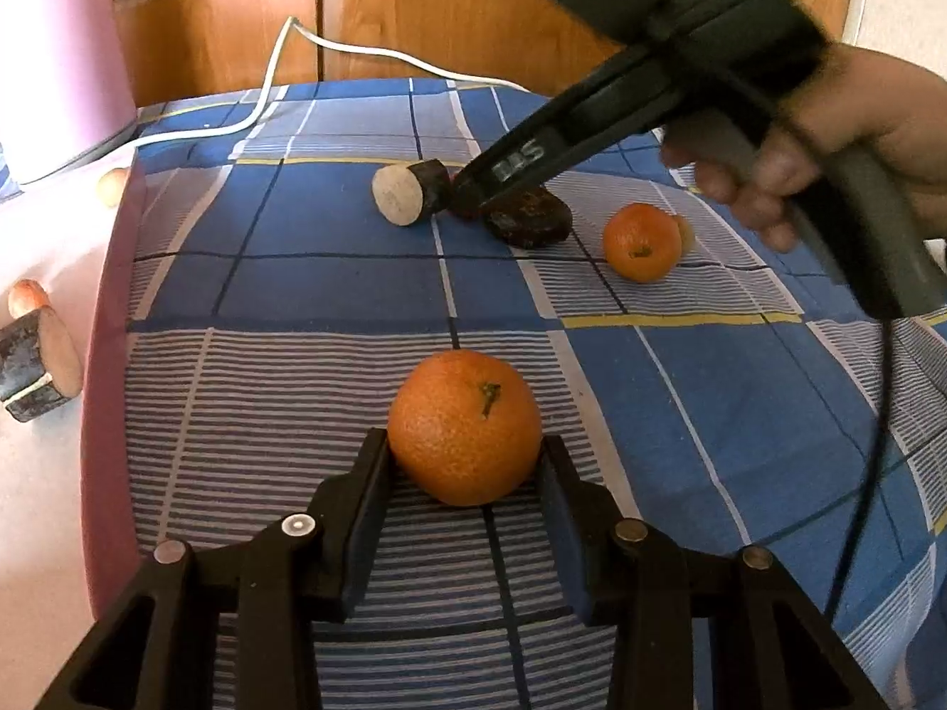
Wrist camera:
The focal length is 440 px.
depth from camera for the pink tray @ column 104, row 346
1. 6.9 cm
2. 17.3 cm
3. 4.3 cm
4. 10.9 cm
4
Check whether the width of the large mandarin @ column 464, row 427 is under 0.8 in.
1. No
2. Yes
1
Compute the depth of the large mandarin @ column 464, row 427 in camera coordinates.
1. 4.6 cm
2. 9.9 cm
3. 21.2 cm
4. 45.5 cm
2
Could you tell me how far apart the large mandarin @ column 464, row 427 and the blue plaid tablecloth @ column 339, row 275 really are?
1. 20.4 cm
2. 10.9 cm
2
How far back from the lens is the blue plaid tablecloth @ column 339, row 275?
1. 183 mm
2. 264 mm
1
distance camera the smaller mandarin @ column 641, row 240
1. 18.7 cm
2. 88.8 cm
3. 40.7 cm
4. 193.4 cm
1
